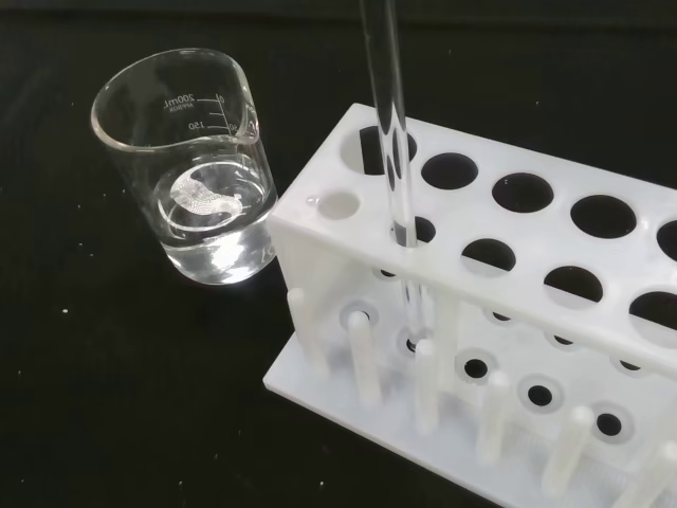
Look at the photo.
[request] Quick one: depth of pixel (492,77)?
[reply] 40.7 cm
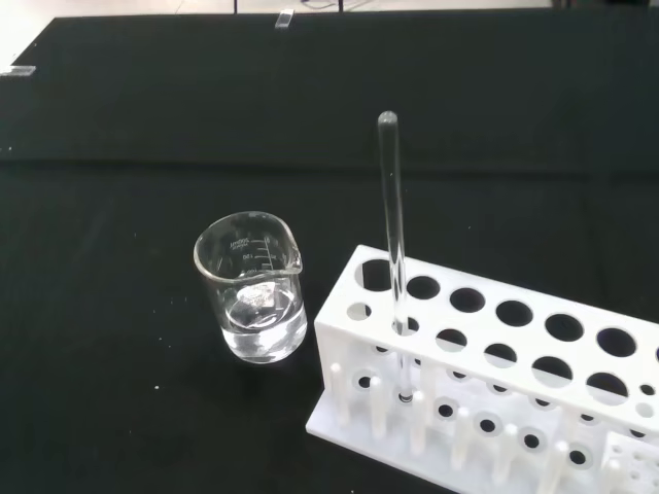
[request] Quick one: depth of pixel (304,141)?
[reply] 65.9 cm
